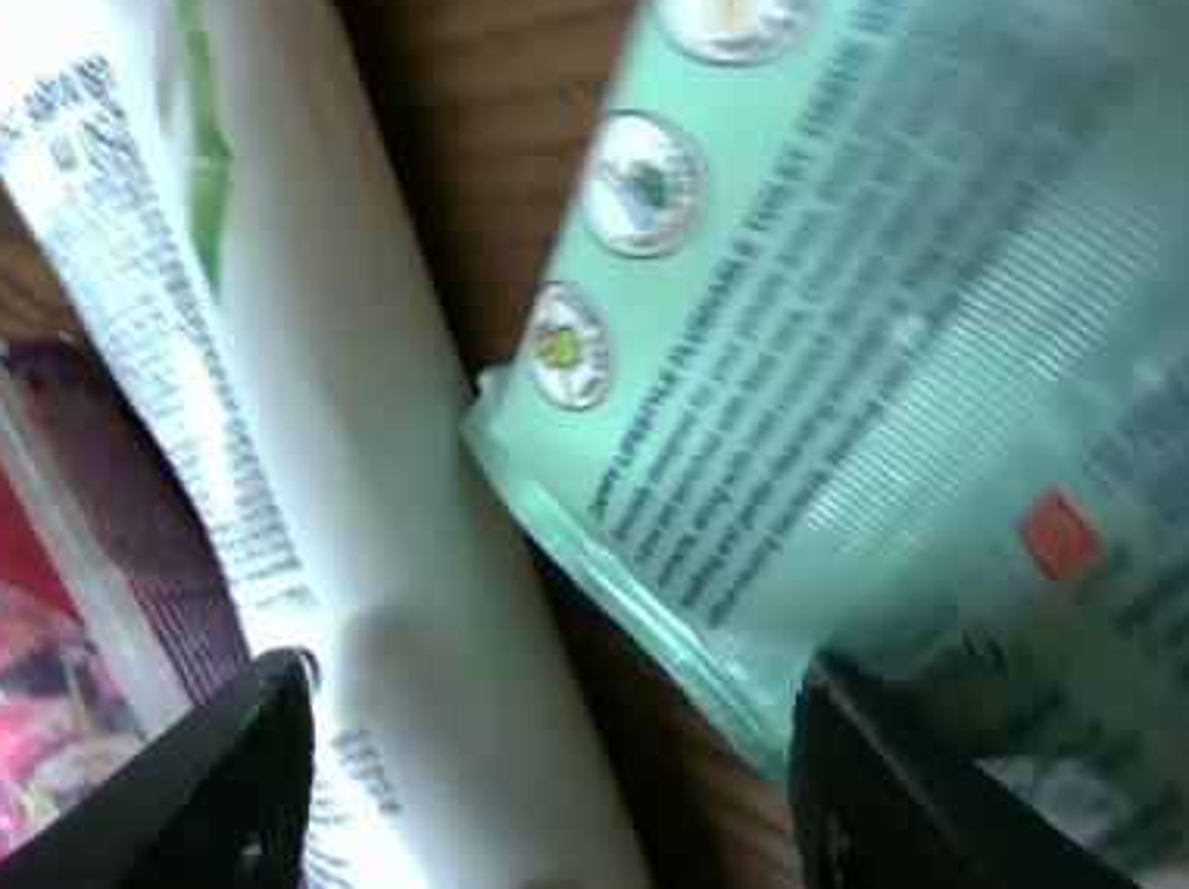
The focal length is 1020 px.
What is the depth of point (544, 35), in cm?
12.7
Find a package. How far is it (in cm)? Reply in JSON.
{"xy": [145, 51], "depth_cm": 11.2}
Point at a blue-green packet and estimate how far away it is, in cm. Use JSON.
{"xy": [1028, 391], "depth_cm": 7.4}
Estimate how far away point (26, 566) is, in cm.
15.9
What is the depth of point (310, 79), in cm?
12.2
